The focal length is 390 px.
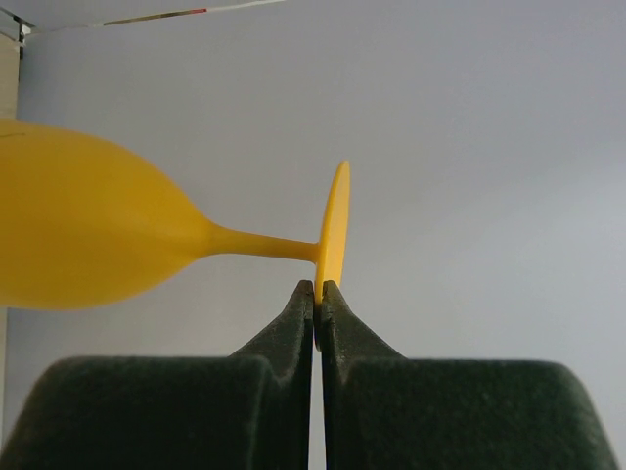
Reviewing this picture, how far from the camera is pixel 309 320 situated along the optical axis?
9.9 centimetres

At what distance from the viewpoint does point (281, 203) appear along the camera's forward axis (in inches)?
16.13

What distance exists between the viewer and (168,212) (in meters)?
0.149

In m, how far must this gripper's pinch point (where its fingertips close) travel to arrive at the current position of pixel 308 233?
0.255

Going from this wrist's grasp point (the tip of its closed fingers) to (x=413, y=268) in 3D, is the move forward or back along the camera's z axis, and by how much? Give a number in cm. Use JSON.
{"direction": "forward", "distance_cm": 23.2}

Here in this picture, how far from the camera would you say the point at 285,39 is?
16.32 inches

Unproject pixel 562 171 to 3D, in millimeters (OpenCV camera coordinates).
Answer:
(229, -64, 358)

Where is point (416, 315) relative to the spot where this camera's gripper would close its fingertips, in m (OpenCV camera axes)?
(0.097, 0.059, 0.230)

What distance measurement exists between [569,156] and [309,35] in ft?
0.944

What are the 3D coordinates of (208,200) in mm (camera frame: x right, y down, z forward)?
(-122, -44, 424)

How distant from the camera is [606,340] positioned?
347mm

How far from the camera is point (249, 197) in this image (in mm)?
416

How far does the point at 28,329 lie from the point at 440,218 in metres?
0.485

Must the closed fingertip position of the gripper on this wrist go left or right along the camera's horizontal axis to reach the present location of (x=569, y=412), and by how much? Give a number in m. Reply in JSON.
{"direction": "right", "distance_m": 0.022}

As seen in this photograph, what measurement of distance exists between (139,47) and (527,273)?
493mm

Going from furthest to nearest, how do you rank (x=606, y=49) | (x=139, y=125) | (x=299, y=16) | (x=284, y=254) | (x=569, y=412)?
(x=139, y=125) → (x=299, y=16) → (x=606, y=49) → (x=284, y=254) → (x=569, y=412)

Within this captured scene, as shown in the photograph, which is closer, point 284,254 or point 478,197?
point 284,254

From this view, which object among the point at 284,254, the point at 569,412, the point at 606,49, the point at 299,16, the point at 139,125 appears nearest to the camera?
the point at 569,412

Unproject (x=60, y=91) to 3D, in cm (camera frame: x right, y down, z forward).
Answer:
(-31.6, -18.1, 46.1)

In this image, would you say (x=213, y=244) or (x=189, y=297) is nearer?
(x=213, y=244)

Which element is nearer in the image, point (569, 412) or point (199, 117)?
point (569, 412)

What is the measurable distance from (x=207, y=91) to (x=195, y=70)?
1.22 inches

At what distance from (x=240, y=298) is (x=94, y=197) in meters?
0.286

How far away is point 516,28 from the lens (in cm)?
36.8

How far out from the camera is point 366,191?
39.3cm

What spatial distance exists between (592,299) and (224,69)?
1.448 ft

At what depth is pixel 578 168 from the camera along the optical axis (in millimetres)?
355
